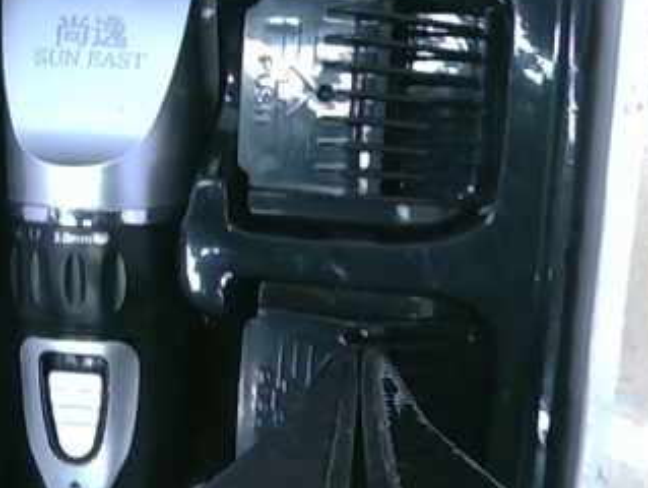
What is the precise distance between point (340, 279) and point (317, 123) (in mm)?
29

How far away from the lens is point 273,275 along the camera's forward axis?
152 millimetres

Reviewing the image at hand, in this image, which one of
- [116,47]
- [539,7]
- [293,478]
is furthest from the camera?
[116,47]

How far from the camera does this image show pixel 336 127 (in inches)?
5.91

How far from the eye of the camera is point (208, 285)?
6.02 inches

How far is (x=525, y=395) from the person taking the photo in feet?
0.481

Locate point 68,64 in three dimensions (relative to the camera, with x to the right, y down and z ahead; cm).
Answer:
(-4.9, -3.4, 15.8)

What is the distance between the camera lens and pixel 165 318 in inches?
6.25

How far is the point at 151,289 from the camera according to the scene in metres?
0.158

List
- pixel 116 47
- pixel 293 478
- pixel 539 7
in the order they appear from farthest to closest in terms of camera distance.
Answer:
pixel 116 47 > pixel 539 7 > pixel 293 478

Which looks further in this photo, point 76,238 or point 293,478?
point 76,238

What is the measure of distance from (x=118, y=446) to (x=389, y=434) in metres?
0.078

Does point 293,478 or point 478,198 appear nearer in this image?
point 293,478

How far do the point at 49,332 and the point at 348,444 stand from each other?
0.264 ft

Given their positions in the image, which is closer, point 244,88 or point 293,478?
point 293,478

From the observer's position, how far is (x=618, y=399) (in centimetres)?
20.0

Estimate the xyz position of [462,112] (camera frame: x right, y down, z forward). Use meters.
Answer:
(0.025, -0.024, 0.147)

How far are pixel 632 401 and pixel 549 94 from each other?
0.098m

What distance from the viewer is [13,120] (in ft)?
0.518

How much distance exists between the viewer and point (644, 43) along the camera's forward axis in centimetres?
13.2

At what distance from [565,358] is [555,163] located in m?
0.036

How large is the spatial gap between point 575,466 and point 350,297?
52 millimetres

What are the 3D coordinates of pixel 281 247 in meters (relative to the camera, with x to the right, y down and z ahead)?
(-0.008, 0.001, 0.151)
